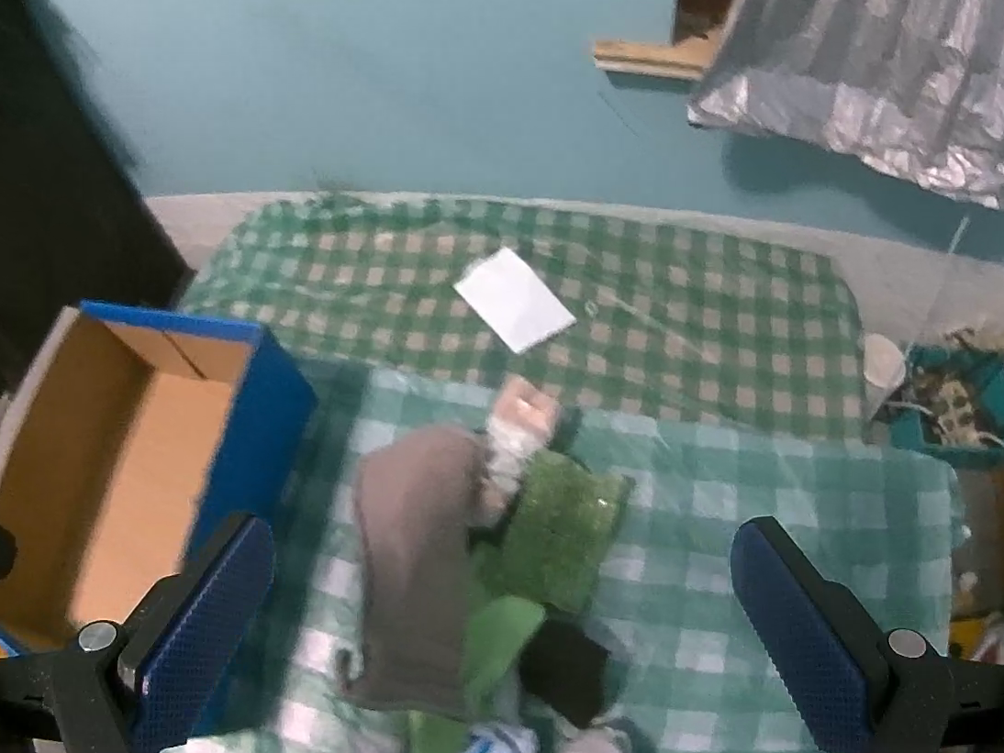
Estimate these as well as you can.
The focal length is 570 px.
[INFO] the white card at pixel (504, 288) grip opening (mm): 118
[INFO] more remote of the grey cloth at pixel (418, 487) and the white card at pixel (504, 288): white card
